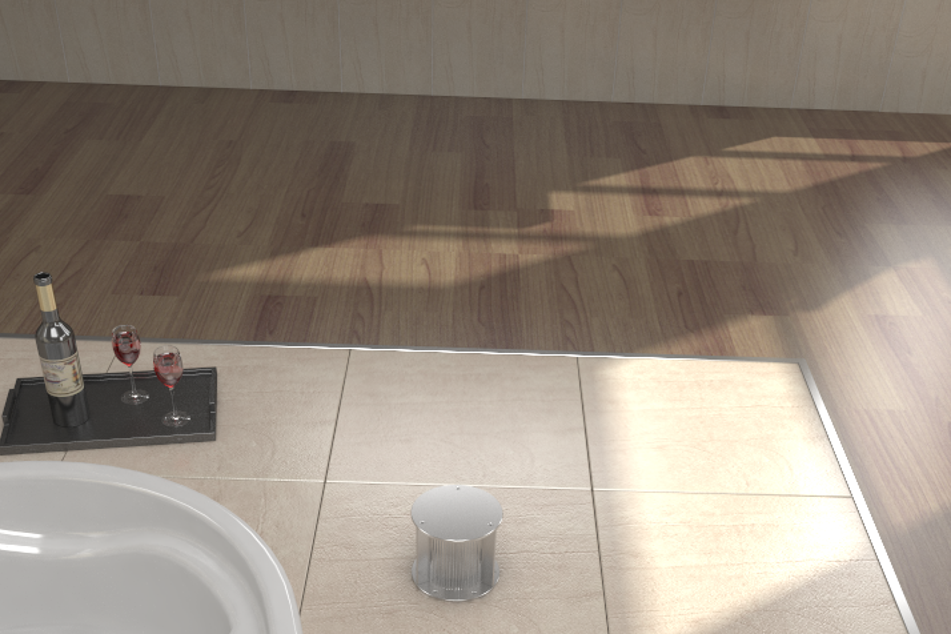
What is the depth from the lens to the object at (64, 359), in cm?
223.5
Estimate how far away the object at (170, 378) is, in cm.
228.9
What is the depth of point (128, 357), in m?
2.321
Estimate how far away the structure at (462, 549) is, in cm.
196.8
